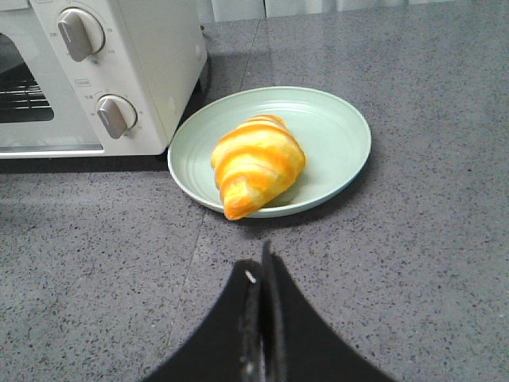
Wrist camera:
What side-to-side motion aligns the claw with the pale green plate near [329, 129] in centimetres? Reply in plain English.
Approximately 8 centimetres right.
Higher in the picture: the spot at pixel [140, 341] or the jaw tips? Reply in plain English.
In the picture, the jaw tips appear higher than the spot at pixel [140, 341].
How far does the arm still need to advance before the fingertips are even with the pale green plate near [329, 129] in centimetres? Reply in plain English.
Approximately 31 centimetres.
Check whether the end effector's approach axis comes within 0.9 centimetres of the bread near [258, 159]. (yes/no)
no
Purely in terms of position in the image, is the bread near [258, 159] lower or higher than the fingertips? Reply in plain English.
In the image, the bread near [258, 159] appears higher than the fingertips.
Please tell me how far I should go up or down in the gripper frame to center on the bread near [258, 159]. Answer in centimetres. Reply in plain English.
Move the gripper 2 centimetres down.
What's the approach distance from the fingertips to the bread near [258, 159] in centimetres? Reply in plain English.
About 20 centimetres, forward only.
